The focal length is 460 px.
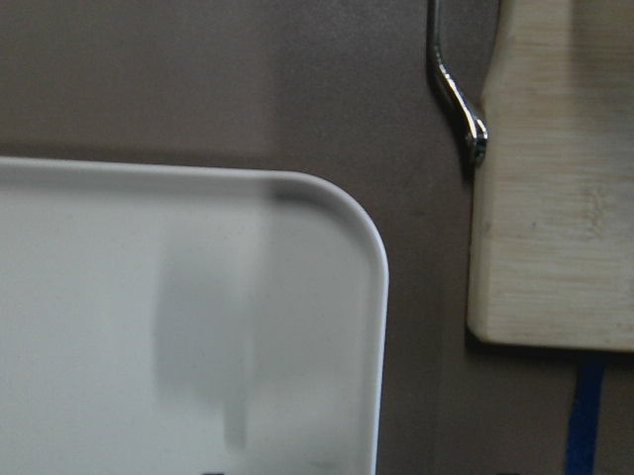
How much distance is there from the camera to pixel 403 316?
0.525ft

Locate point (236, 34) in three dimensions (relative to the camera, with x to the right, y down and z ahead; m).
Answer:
(-0.029, -0.070, 0.160)

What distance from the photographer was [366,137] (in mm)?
158

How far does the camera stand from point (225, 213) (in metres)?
0.163

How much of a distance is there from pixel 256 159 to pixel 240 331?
0.062 meters

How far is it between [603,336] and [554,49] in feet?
0.297

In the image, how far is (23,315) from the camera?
17.2 cm

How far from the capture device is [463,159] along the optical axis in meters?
0.155

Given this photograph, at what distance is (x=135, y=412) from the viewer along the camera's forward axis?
0.557 feet

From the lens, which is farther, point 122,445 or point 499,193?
point 122,445

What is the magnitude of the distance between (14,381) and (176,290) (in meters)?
0.074

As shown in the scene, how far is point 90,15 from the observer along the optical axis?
0.538ft

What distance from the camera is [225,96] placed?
16.1 centimetres

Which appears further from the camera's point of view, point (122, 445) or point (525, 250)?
point (122, 445)

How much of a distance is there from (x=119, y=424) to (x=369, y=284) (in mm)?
107

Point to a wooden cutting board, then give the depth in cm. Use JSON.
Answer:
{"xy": [555, 198], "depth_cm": 14.2}

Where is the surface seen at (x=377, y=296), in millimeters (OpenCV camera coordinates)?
(21, 21, 158)
